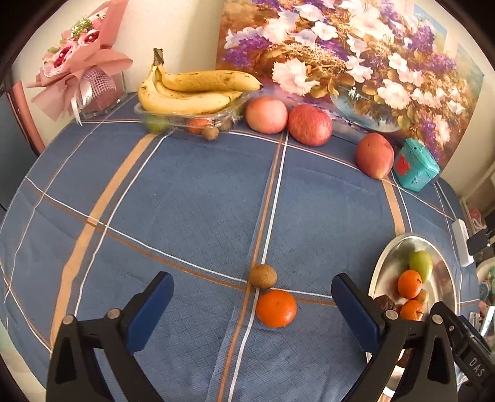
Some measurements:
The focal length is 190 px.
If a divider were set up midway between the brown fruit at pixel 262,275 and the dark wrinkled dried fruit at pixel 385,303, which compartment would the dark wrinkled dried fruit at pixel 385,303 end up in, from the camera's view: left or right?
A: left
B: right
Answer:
B
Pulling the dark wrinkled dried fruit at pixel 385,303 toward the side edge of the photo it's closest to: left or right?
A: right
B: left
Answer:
A
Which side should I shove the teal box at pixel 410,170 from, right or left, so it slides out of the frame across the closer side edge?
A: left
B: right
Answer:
A
